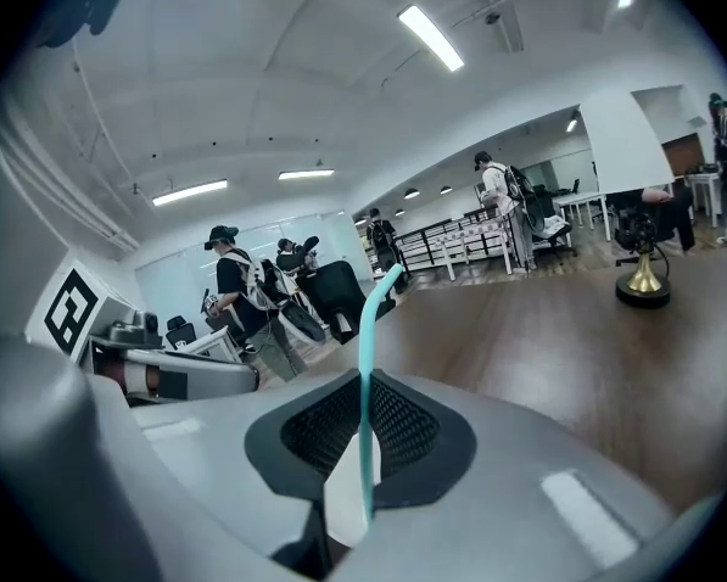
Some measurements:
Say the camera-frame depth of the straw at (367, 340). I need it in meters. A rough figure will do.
about 0.11 m

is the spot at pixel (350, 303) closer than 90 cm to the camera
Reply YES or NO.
NO

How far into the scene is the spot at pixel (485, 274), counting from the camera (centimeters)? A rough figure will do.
about 241 cm

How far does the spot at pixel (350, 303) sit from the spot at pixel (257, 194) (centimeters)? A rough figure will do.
about 394 cm

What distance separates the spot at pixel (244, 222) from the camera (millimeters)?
about 3441 mm

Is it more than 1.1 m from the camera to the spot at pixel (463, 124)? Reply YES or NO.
YES

